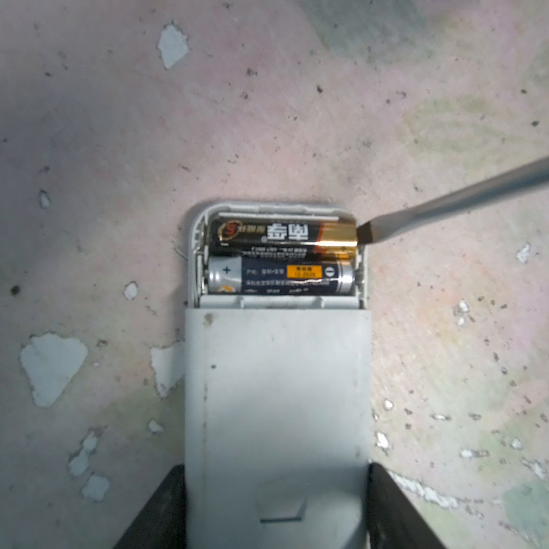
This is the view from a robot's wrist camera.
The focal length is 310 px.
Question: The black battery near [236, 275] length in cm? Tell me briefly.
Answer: I make the black battery near [236, 275] about 4.3 cm.

